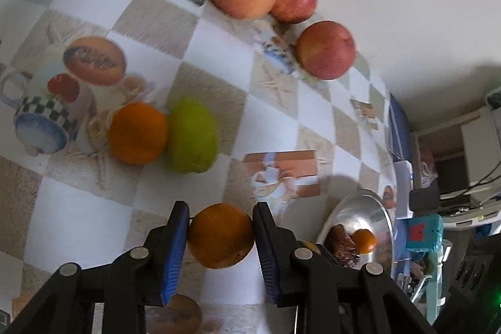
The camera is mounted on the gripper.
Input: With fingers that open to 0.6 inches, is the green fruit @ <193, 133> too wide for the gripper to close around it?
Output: yes
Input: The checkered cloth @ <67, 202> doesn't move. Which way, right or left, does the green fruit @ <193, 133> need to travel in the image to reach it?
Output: left
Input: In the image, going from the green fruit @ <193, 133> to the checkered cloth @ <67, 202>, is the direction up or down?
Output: down
